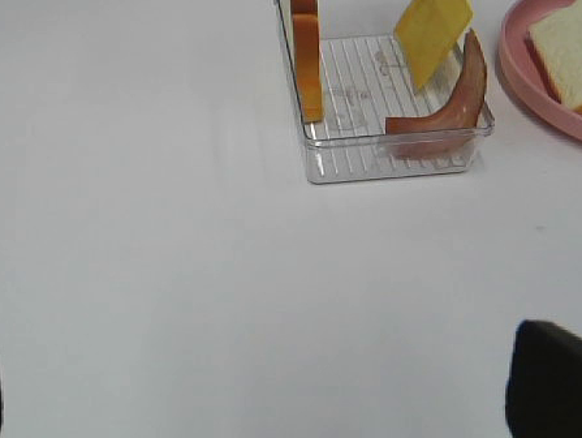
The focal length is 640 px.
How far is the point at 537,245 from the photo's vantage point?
449mm

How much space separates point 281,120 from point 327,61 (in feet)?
0.281

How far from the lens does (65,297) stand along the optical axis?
410 mm

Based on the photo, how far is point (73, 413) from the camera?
0.363m

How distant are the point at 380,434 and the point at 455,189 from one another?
0.195 metres

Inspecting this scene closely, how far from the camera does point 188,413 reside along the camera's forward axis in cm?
36.6

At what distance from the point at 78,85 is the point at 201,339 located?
270 mm

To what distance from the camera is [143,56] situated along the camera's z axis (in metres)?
0.567

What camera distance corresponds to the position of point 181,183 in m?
0.475

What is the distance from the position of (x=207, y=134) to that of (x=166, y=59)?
10.6 centimetres

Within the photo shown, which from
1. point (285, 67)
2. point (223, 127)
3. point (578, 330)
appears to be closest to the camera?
point (578, 330)

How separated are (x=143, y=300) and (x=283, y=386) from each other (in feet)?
0.347

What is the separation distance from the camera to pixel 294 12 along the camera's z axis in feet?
1.442

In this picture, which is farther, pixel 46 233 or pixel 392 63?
pixel 392 63

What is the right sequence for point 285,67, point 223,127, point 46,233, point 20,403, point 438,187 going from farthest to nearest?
point 285,67, point 223,127, point 438,187, point 46,233, point 20,403

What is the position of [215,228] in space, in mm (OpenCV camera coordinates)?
(-53, 7, 449)

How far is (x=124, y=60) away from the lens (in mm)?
563

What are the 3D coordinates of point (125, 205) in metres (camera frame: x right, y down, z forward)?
(-0.120, -0.010, 0.460)

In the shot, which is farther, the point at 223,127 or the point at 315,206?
the point at 223,127

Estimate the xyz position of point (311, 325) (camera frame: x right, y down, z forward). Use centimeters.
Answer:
(1.3, 6.6, 40.4)

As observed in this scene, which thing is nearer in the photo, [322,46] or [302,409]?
[302,409]

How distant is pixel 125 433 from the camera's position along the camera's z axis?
0.357 m

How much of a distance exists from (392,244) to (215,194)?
0.132 m
